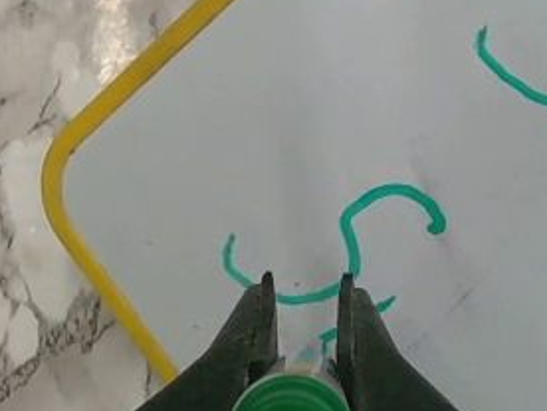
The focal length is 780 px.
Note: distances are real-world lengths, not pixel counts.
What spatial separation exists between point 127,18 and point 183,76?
7.6 centimetres

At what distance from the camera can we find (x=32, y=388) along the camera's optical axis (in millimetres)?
241

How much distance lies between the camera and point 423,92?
175 mm

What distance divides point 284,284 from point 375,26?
0.219 feet

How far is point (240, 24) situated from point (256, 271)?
0.198 feet

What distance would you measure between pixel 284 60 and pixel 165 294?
0.069 meters

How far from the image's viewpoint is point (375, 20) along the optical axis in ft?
0.574

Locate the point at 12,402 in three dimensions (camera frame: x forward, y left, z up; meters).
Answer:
(0.241, 0.078, -0.059)

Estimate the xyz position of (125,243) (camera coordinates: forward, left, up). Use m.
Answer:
(0.208, 0.038, -0.010)

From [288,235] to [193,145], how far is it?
0.106ft

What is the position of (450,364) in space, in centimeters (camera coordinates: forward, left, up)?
(18.5, -4.3, -3.8)

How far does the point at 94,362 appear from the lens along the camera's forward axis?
24.1cm

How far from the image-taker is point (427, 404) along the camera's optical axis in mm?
89

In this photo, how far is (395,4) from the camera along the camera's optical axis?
6.80 inches

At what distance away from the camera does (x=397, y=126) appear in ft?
0.585

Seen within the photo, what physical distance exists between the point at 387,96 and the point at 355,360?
0.287ft

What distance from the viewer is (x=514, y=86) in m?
0.168

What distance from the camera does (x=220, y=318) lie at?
8.02 inches

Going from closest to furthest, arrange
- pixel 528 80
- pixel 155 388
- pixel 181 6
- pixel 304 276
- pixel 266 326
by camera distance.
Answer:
pixel 266 326 → pixel 528 80 → pixel 304 276 → pixel 155 388 → pixel 181 6

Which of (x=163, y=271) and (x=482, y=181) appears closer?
(x=482, y=181)

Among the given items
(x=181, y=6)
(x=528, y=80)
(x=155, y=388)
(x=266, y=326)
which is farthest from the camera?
(x=181, y=6)

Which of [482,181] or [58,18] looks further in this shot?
[58,18]

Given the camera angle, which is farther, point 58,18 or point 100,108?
point 58,18
